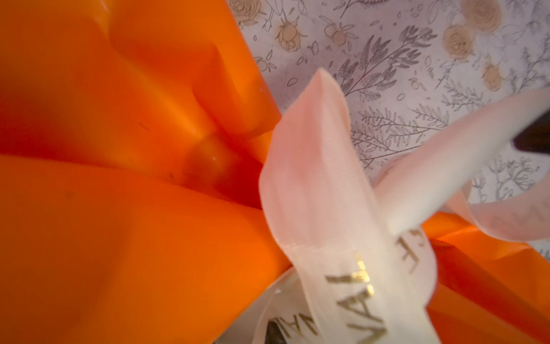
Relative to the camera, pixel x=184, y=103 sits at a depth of 10 centimetres.
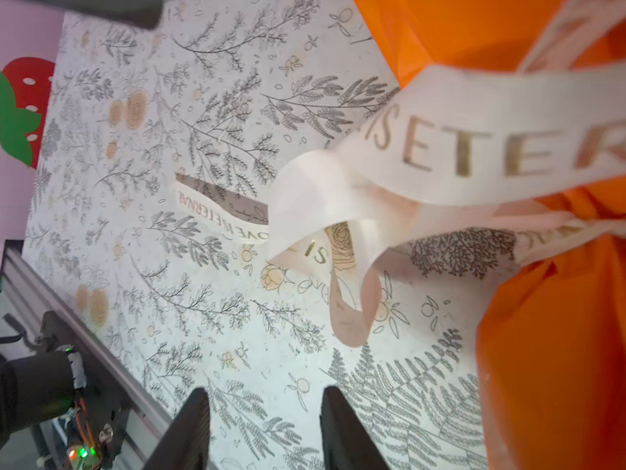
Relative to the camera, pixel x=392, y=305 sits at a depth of 18 centimetres.
